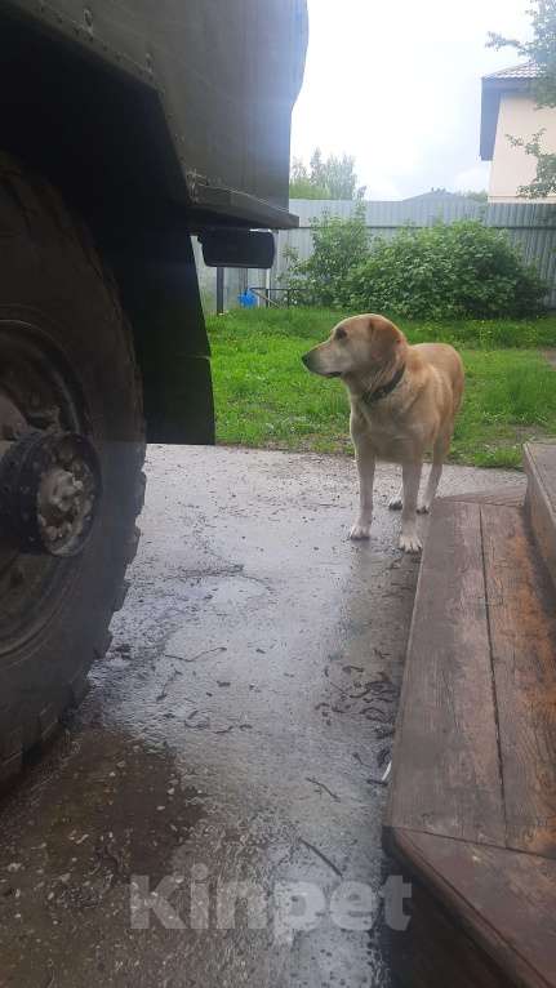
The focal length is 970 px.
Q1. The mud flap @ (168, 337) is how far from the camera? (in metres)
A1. 2.51 meters.

